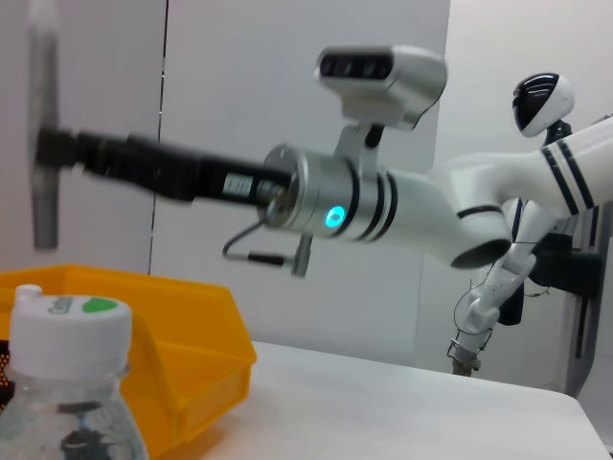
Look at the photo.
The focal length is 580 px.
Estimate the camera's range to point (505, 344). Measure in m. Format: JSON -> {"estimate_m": 2.51}
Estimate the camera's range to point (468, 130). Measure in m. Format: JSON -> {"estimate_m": 2.49}
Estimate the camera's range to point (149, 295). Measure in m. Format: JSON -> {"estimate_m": 0.56}
